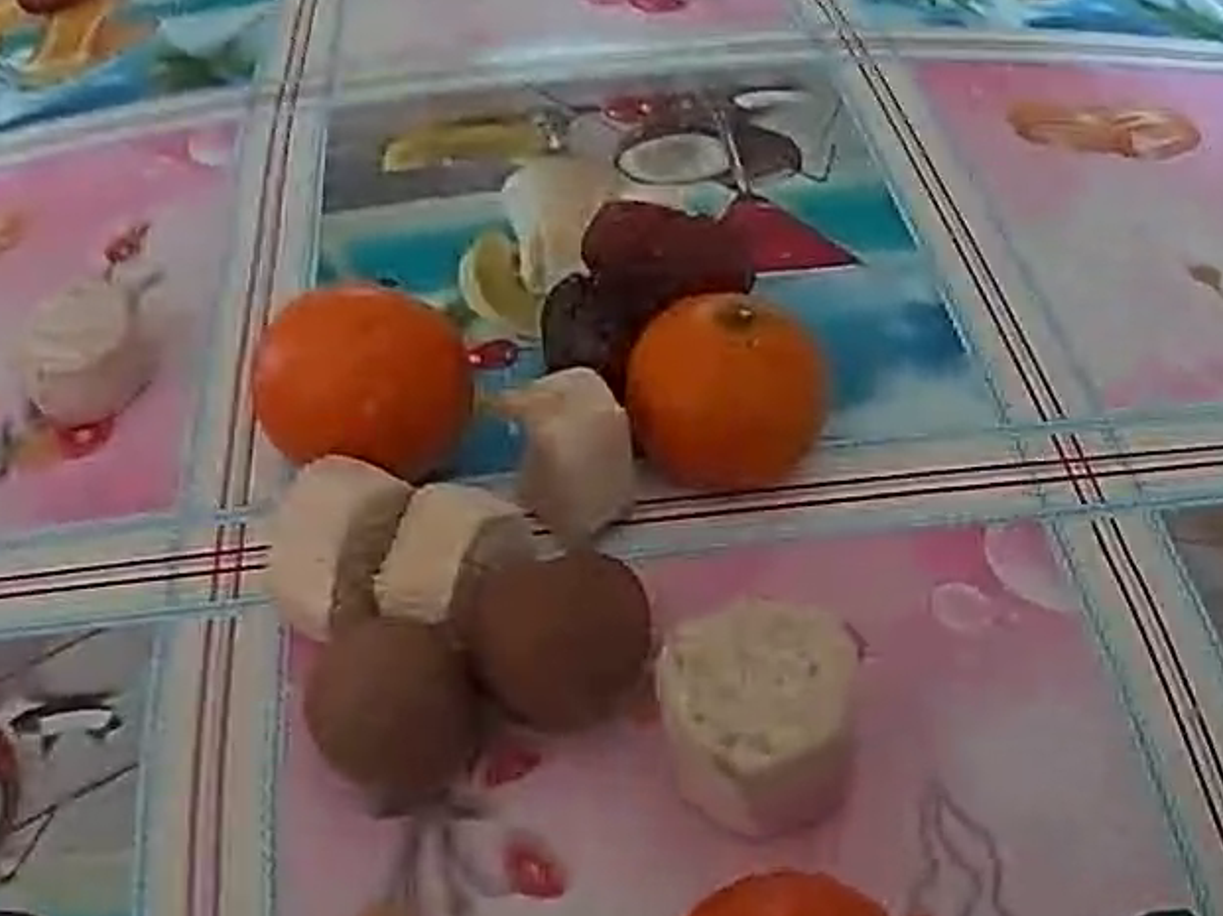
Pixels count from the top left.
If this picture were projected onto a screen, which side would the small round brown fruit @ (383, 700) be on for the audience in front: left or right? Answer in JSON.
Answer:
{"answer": "left"}
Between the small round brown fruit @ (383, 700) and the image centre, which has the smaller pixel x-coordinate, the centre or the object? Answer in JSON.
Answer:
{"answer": "the object"}
